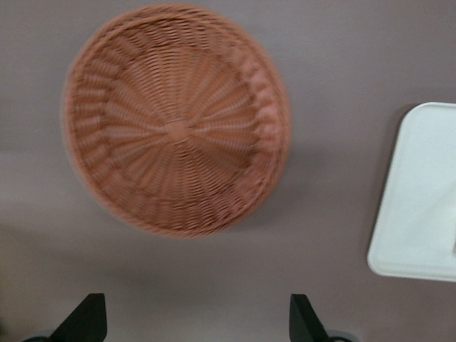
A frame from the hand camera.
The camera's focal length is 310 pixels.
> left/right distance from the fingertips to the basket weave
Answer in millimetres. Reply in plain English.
Roughly 51 mm to the left.
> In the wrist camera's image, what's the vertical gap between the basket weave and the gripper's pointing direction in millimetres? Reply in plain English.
Roughly 124 mm up.
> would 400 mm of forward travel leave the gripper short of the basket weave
nope
